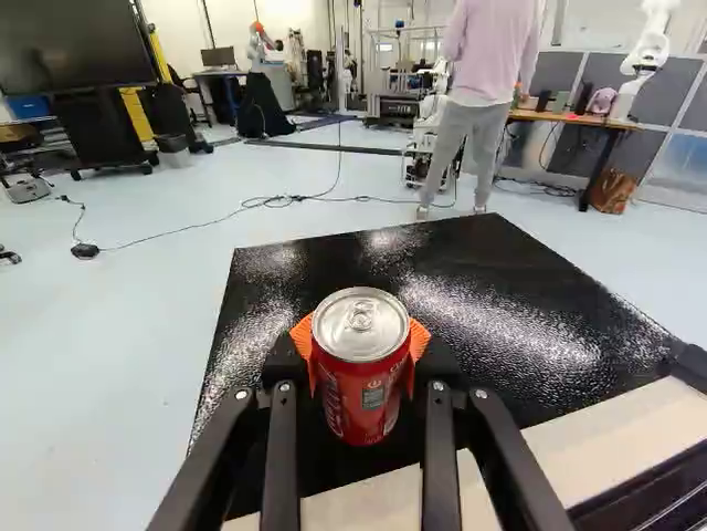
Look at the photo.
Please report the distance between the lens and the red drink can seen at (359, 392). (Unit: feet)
0.5

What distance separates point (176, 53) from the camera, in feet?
15.9

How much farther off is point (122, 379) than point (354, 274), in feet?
2.3

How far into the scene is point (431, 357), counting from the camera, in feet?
0.5

